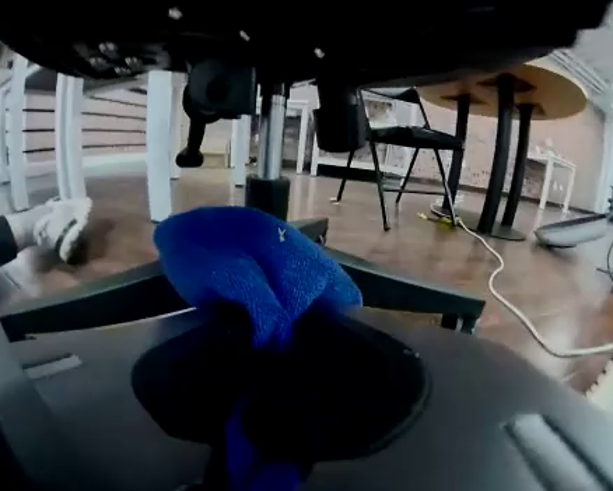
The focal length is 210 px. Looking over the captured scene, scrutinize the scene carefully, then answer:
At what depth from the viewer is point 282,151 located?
0.678 feet

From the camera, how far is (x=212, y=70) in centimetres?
12.1

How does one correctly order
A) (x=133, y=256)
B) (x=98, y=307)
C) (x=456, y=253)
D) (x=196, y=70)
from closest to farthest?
(x=196, y=70) < (x=98, y=307) < (x=133, y=256) < (x=456, y=253)

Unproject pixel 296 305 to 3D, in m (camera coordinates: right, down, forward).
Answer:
(-0.005, 0.028, 0.100)

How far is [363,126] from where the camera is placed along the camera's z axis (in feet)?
0.763

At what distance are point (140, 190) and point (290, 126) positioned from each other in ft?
6.705

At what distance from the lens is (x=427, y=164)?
8.223ft

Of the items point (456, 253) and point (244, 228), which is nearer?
point (244, 228)

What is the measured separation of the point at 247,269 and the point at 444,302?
29.0 centimetres

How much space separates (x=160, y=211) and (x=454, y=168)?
1.561 m

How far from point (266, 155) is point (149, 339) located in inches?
7.57

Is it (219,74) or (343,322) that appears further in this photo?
(219,74)

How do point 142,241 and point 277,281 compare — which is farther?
point 142,241

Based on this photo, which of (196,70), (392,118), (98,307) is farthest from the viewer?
(392,118)

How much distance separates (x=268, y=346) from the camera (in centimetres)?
9.6

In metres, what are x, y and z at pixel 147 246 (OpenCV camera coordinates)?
(-0.405, 0.021, 0.464)

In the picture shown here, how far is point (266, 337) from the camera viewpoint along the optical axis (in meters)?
0.095

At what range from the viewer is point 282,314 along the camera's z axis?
0.319ft

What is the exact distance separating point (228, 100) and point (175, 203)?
827 mm

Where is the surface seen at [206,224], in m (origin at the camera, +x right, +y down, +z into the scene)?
(-0.052, -0.010, 0.102)

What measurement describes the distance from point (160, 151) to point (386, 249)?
764 millimetres

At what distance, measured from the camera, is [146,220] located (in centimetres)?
60.2

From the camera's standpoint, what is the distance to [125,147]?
6.348 feet
